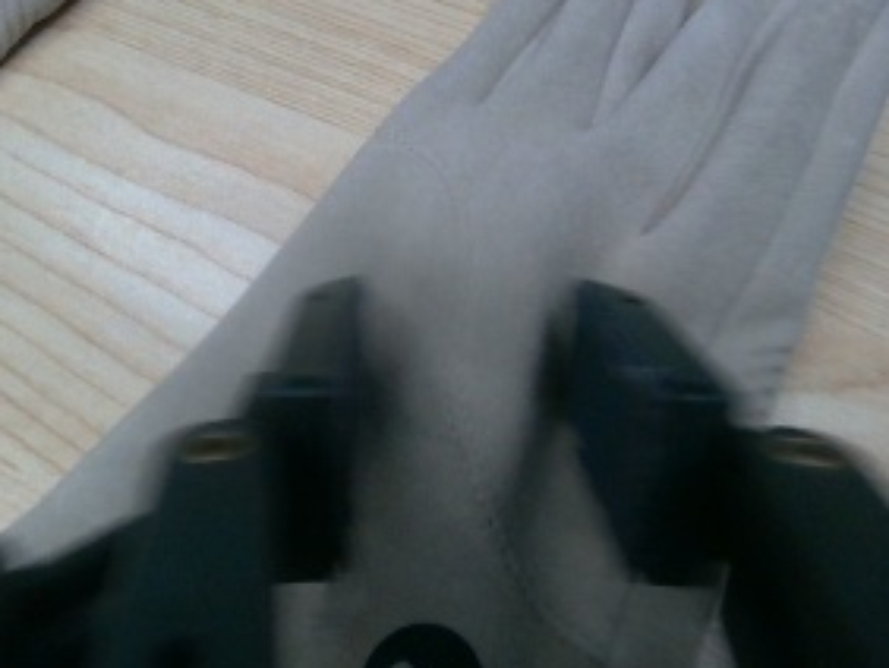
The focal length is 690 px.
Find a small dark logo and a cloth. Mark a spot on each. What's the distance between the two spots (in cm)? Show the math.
Small dark logo: at (420, 656), depth ~ 7.7 cm
Cloth: at (625, 146), depth ~ 11.8 cm
Offset across the image ~ 7.7 cm
Depth offset = 11.8 - 7.7 = 4.1 cm
Straight-line distance = sqrt(offset across the image**2 + depth offset**2) = sqrt(7.7**2 + 4.1**2) = 8.7 cm
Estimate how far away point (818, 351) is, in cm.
11.5
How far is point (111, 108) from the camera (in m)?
0.148
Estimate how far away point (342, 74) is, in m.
0.153
